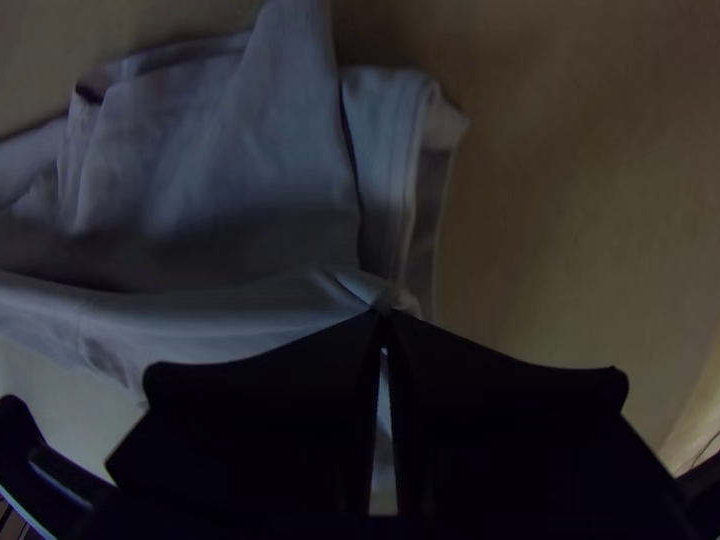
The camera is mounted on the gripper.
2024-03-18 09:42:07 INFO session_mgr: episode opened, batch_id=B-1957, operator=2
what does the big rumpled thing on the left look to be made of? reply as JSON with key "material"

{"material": "fabric"}

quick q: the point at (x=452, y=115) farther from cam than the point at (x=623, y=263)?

No

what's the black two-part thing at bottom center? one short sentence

It's the pair of gripper fingers.

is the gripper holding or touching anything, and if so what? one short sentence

Its tips are at a fold of greyish cloth.

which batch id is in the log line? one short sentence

The batch id is B-1957.

